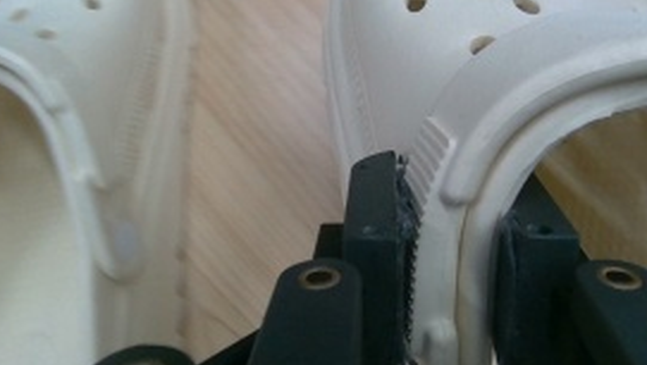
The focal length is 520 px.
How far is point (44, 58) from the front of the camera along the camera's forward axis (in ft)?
0.551

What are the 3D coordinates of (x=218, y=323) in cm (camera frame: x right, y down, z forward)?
(-4.4, 6.0, 23.2)

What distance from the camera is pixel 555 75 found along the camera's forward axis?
0.241ft

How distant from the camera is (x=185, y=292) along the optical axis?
0.238m

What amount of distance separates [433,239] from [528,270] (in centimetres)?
1.5

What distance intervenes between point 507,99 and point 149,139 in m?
0.184

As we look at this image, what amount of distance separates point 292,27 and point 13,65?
5.68 inches

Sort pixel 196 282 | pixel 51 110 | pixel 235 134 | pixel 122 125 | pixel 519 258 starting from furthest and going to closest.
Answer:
pixel 235 134 > pixel 196 282 > pixel 122 125 > pixel 51 110 > pixel 519 258

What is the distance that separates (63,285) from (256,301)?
0.267 ft

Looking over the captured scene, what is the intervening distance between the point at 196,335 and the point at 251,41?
0.146 meters

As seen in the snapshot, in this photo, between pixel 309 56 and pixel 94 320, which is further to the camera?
pixel 309 56

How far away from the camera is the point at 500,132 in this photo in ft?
0.250

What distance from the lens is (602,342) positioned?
0.058 m

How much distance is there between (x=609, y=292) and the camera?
6.3 cm

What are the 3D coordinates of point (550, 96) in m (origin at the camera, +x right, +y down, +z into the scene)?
(0.034, -0.013, 0.074)

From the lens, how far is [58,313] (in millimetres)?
232

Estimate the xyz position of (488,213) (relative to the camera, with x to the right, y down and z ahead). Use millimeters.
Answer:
(26, 5, 79)

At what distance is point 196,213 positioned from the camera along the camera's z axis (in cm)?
24.9

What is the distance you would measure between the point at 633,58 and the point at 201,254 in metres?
0.204

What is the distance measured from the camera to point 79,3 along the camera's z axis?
215mm

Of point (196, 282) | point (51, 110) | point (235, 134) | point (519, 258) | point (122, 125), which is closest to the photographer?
point (519, 258)

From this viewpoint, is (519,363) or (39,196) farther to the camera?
(39,196)

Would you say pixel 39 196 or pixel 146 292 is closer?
pixel 146 292
